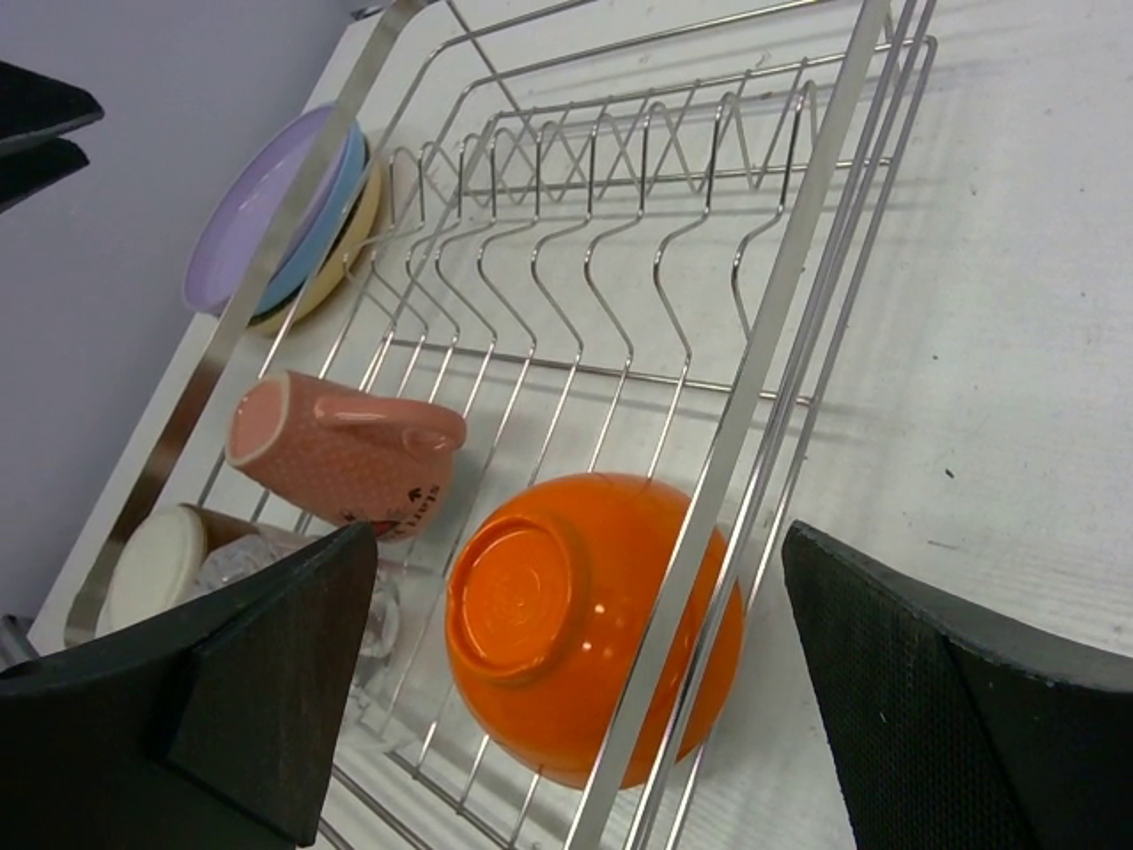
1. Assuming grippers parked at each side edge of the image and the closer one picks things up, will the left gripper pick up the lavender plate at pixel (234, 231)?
Yes.
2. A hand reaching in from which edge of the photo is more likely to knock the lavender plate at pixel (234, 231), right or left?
Left.
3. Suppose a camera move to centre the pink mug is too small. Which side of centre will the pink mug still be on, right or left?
Left.
